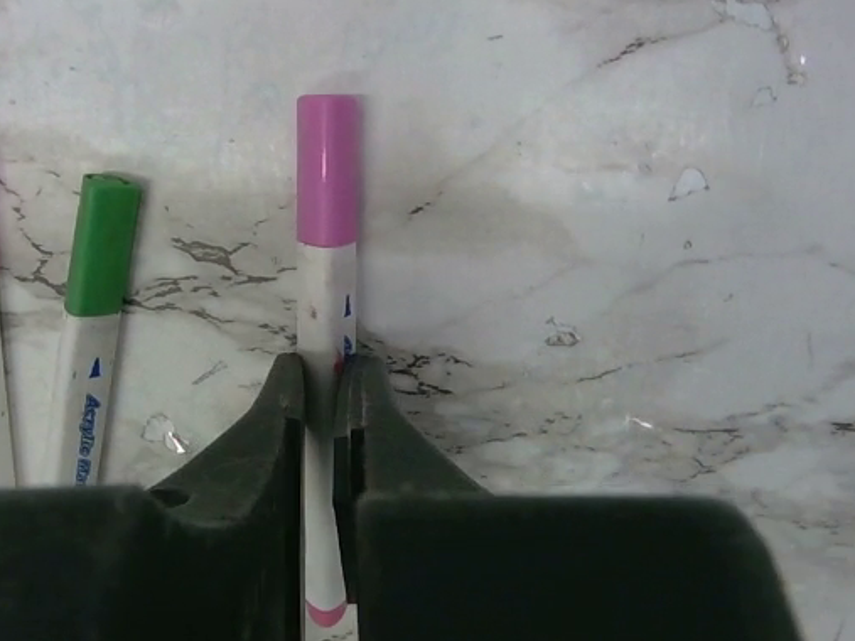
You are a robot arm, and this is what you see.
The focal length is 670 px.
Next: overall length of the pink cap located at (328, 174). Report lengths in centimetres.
Along its longest axis, the pink cap located at (328, 174) measures 3.0 centimetres.
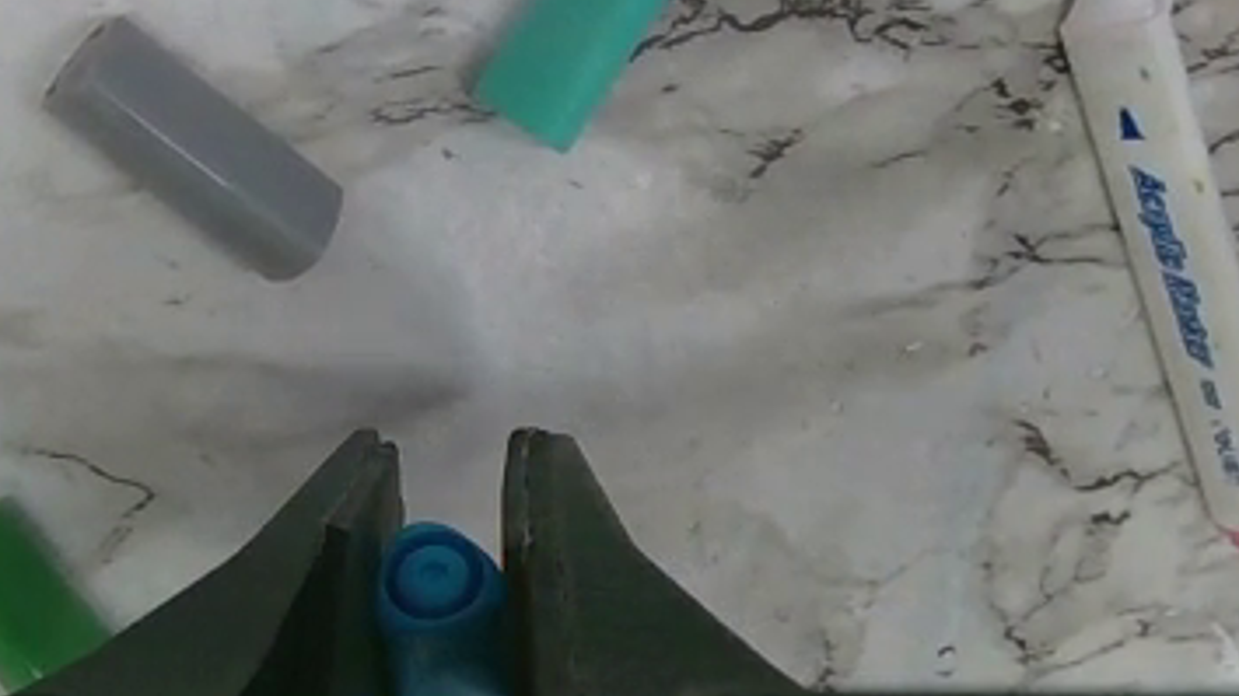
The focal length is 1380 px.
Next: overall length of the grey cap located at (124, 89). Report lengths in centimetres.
Along its longest axis, the grey cap located at (124, 89) measures 3.1 centimetres.
